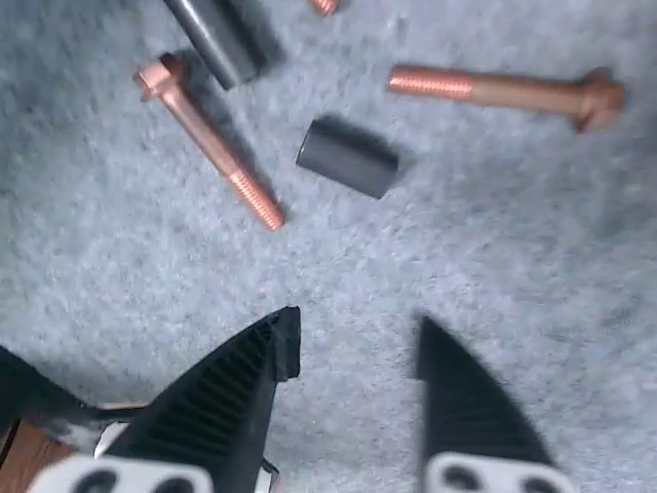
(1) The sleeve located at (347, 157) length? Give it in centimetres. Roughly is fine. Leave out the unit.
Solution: 4
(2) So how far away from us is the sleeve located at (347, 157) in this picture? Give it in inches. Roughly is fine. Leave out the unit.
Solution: 6
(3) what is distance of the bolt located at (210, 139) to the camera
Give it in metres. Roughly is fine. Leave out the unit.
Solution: 0.17
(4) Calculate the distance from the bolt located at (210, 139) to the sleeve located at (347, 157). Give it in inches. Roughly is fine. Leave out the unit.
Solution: 2
